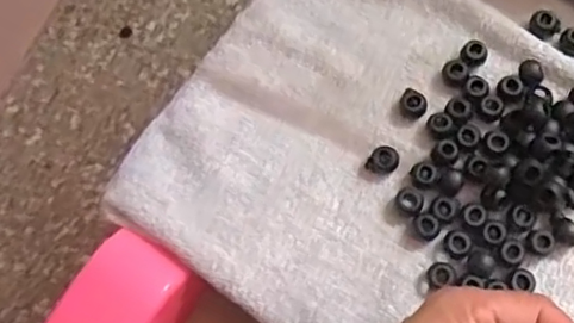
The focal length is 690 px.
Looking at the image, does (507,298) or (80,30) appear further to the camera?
(80,30)

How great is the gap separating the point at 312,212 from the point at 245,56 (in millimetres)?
101

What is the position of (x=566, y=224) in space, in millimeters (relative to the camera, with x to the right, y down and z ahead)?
(148, 34, 349)

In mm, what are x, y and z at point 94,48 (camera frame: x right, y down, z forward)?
(-257, -154, 985)

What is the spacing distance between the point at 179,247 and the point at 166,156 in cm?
5.2

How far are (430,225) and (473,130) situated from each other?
5.8cm

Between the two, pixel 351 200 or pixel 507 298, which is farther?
pixel 351 200

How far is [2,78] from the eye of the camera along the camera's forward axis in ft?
3.17

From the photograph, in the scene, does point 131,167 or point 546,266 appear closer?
point 546,266

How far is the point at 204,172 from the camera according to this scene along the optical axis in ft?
1.29

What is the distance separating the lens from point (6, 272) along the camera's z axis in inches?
36.15

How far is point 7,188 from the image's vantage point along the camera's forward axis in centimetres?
94.1

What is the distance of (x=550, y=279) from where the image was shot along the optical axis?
1.162 ft

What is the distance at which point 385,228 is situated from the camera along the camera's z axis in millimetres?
372

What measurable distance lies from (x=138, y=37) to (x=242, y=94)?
0.62 meters

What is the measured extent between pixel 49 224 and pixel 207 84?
591mm

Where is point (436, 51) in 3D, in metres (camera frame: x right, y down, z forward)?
(0.088, -0.064, 0.395)

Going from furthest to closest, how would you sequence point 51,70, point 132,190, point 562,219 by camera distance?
point 51,70 > point 132,190 > point 562,219

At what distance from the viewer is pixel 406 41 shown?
400mm

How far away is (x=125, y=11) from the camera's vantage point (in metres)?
1.00

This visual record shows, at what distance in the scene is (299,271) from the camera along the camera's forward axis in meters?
0.37

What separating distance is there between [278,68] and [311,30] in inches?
1.21

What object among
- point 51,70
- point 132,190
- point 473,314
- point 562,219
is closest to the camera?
point 473,314
